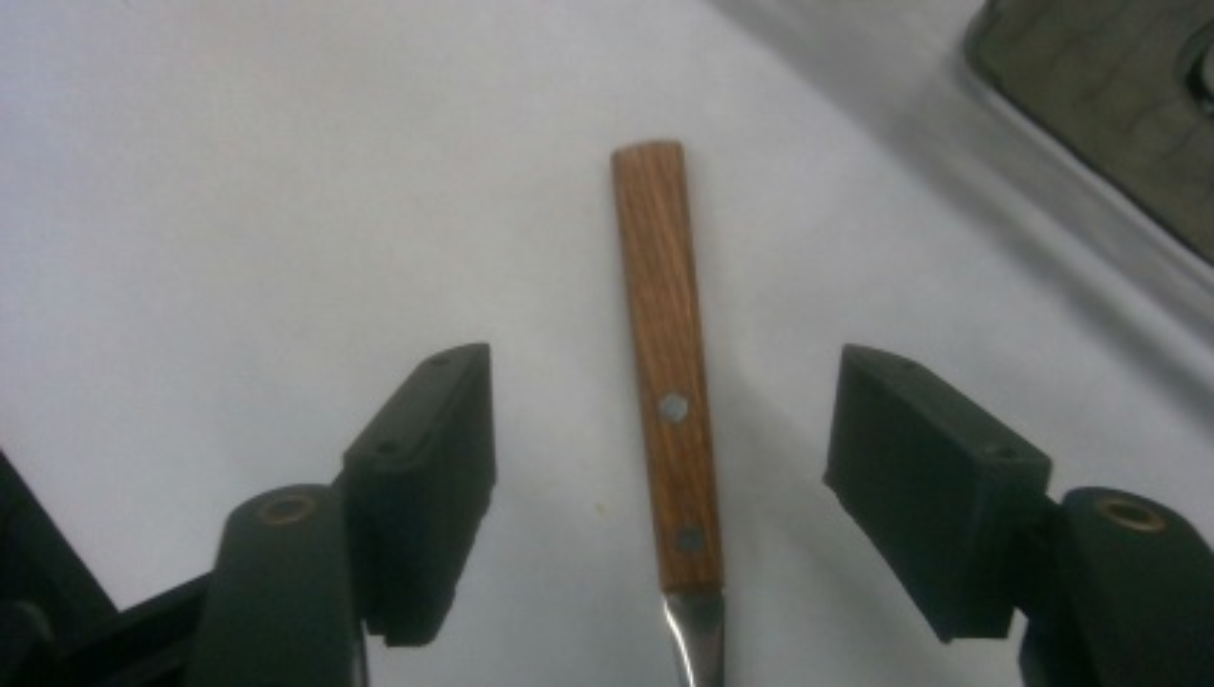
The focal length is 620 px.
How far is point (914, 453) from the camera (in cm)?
7.9
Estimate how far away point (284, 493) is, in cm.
6.7
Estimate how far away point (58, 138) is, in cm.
18.1
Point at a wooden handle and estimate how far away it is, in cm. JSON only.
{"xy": [645, 164], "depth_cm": 14.3}
